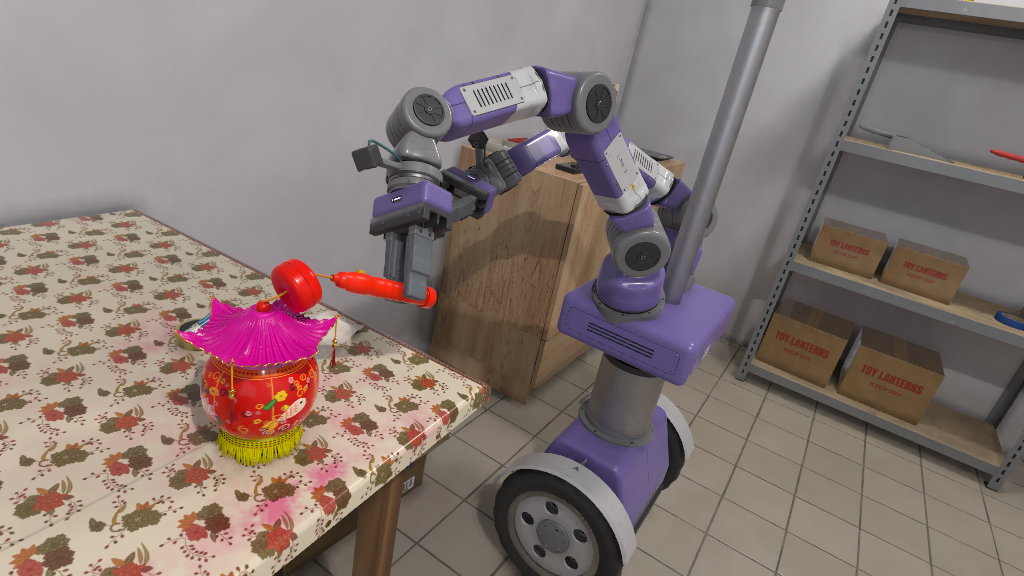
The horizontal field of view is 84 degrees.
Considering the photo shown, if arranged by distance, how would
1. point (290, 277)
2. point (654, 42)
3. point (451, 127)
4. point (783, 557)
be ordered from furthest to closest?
point (654, 42) > point (783, 557) > point (451, 127) > point (290, 277)

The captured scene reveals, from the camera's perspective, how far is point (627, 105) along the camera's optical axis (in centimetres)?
294.1

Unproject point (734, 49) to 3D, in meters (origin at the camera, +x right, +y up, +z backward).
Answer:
(1.028, 1.102, -2.612)

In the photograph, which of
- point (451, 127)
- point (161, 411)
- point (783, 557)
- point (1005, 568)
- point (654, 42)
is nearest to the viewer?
point (161, 411)

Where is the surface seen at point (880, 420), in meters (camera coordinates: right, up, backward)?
(1.499, -0.539, -2.300)

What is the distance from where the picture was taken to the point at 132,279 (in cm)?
86.6

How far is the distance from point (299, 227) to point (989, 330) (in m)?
2.367

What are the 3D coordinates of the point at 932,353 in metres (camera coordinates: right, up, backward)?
(1.778, -0.277, -2.390)

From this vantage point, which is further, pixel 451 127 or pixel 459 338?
pixel 459 338

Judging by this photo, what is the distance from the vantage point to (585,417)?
142.6 centimetres

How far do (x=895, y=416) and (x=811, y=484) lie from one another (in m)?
0.651

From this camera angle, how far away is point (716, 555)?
159.3cm

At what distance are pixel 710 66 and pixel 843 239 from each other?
102.2 centimetres

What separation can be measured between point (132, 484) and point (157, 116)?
847mm

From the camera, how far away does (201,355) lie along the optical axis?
2.379 ft

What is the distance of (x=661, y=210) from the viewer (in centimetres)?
140.8

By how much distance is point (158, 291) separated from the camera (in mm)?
848

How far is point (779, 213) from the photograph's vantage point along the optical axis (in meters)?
2.679

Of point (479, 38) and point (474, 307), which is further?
point (474, 307)

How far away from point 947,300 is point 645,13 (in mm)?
1833

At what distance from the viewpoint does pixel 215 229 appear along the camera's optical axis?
1295mm

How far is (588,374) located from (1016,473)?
1773mm

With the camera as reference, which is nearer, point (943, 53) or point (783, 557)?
point (783, 557)
